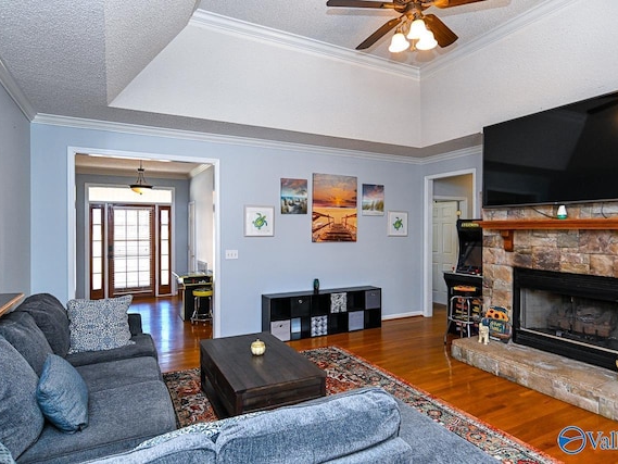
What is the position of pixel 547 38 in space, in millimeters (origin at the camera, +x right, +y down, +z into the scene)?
(2417, -1954, 3848)

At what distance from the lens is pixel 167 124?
440cm

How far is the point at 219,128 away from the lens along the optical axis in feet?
15.0

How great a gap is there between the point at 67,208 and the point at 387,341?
407 centimetres

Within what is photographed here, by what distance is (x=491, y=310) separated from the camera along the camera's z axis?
14.1 ft

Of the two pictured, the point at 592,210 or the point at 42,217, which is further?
the point at 42,217

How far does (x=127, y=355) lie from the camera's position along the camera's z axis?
300cm

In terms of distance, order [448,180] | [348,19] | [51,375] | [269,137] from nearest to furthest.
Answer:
[51,375] → [348,19] → [269,137] → [448,180]

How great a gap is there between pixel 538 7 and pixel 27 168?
5.44 m

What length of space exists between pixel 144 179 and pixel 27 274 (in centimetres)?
475

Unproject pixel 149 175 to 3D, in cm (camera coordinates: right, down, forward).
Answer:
(-346, -122, 841)

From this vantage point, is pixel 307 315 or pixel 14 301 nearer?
pixel 14 301

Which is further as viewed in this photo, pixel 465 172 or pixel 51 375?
pixel 465 172

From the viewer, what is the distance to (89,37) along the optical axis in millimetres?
2415

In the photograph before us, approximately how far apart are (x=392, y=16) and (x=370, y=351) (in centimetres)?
372

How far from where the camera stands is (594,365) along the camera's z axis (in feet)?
11.1

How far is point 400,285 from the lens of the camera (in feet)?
20.5

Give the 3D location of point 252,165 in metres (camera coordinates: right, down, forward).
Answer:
(-0.75, -0.88, 5.14)

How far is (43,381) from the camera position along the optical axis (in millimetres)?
1790

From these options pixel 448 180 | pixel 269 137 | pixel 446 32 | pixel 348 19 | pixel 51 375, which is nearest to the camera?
pixel 51 375

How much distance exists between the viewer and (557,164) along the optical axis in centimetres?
364

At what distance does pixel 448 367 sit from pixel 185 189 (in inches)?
271

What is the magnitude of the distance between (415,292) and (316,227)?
215 centimetres
